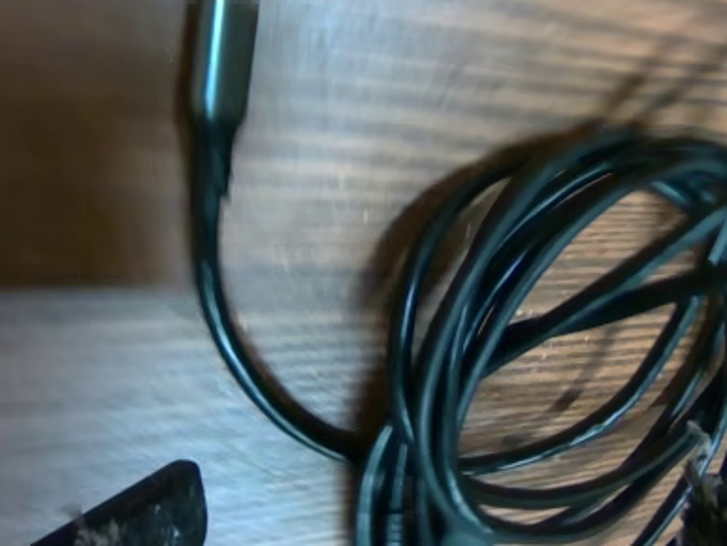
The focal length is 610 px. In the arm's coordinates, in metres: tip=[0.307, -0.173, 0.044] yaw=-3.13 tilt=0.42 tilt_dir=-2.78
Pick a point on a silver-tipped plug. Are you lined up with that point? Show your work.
Silver-tipped plug: at (223, 38)
Where the gripper would land: (359, 359)
Error right in the image ≈ -0.023 m
Error up in the image ≈ 0.069 m
Image right, in the arm's axes = (cos(yaw), sin(yaw)) = (cos(-3.13), sin(-3.13)) = (-1.000, -0.012)
Image up, in the arm's axes = (-sin(yaw), cos(yaw)) = (0.012, -1.000)
Move = error right × image right + error up × image up = -0.023 × (-1.000, -0.012) + 0.069 × (0.012, -1.000) = (0.024, -0.069) m
New position = tip + move = (0.307, -0.173) + (0.024, -0.069) = (0.331, -0.242) m
Distance to move = √(0.024² + (-0.069)²) = 0.073 m
Lined up (within 0.02 m)? 0.073 ≥ 0.02, so no
